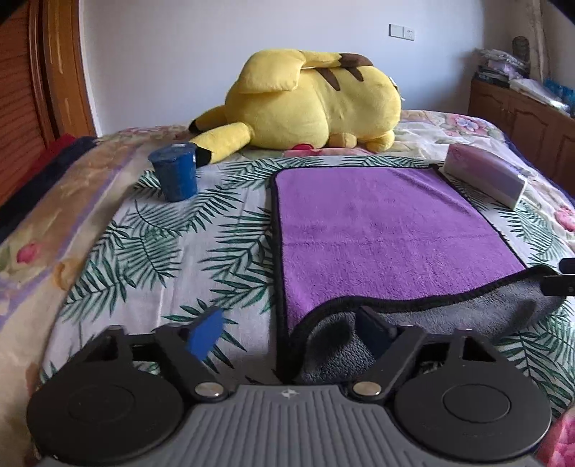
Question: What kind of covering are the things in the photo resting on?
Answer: A leaf-patterned fabric sheet

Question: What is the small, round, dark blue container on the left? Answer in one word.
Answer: Cup

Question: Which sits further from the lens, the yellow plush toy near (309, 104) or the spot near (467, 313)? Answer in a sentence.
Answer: The yellow plush toy is further away.

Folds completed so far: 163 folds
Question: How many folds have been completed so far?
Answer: 163 folds

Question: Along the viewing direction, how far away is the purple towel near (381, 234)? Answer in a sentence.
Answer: It's 0.272 m away.

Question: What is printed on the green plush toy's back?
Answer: The plush toy is yellow, not green, and it has brown stripes on its back.

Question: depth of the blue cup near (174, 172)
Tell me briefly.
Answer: Roughly 0.312 m.

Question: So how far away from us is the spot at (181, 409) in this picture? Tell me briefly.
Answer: About 0.050 m from the camera.

